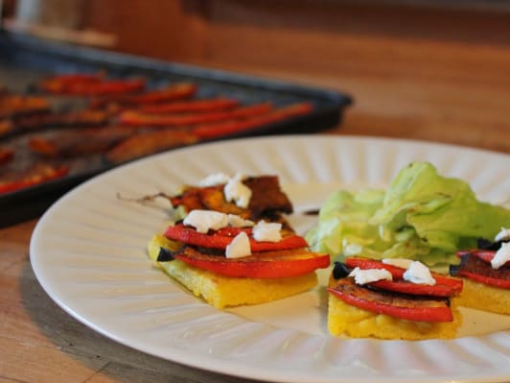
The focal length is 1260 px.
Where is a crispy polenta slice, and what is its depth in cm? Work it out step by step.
Position in the image: (226, 284)
Opposite edges: (150, 257), (314, 286)
Apparent span = √((314 − 150)² + (286 − 257)²) = 167 px
Physical span ≈ 6.9 cm
Depth = focal length × physical span ÷ apparent span = 1260 × 6.9 ÷ 167 = 52.1 cm
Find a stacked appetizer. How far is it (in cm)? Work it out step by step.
Position in the image: (236, 243)
Opposite edges: (167, 227), (326, 266)
Apparent span = √((326 − 167)² + (266 − 227)²) = 164 px
Physical span ≈ 6.8 cm
Depth = focal length × physical span ÷ apparent span = 1260 × 6.8 ÷ 164 = 52.2 cm
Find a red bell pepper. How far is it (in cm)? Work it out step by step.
Position in the image: (257, 263)
Opposite edges: (174, 257), (328, 265)
Apparent span = √((328 − 174)² + (265 − 257)²) = 154 px
Physical span ≈ 6.3 cm
Depth = focal length × physical span ÷ apparent span = 1260 × 6.3 ÷ 154 = 51.5 cm
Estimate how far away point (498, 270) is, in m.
0.519
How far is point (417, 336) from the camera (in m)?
0.481
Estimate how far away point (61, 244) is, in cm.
53.3
